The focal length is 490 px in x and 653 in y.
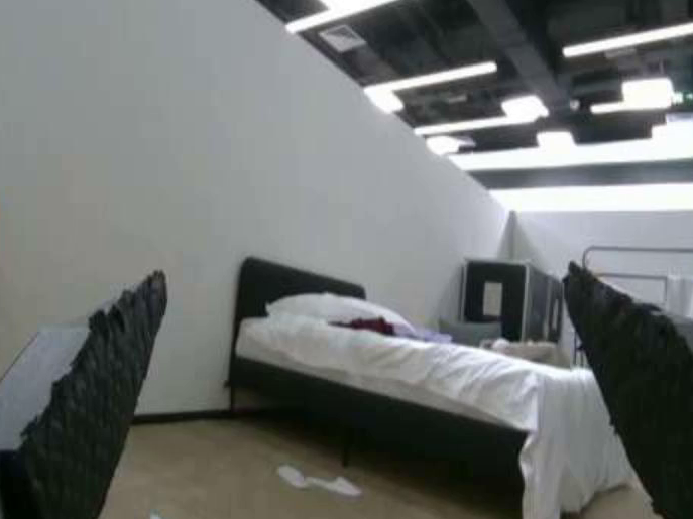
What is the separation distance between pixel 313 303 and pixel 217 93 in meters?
1.191

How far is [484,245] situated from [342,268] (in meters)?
3.026

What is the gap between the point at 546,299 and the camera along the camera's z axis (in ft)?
18.595

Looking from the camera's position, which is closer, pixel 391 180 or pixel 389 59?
pixel 391 180

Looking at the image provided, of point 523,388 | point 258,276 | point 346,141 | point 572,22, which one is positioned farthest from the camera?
point 572,22

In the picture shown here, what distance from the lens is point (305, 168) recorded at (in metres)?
3.767

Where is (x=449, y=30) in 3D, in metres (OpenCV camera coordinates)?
(1.362, -2.290, 6.720)

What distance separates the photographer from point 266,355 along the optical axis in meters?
3.020

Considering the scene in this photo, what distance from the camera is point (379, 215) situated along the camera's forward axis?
4.572 meters

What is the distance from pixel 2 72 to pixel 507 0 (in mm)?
5144

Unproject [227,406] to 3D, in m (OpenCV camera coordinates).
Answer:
(-0.789, 0.730, 3.171)

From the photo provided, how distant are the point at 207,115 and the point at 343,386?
151.3 cm

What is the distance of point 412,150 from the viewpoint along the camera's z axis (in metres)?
5.007

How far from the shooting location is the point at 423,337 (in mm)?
3096

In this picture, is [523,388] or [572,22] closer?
[523,388]

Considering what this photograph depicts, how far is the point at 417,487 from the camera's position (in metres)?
2.431

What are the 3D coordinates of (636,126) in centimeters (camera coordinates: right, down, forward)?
(418.6, -144.1, 731.9)

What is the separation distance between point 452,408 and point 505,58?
18.833 feet

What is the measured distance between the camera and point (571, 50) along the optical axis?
6677mm

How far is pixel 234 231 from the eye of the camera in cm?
322.4

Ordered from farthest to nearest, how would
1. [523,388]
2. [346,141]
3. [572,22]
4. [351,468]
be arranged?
[572,22], [346,141], [351,468], [523,388]

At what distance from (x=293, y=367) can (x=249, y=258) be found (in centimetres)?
74.3

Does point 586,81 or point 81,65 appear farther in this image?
point 586,81
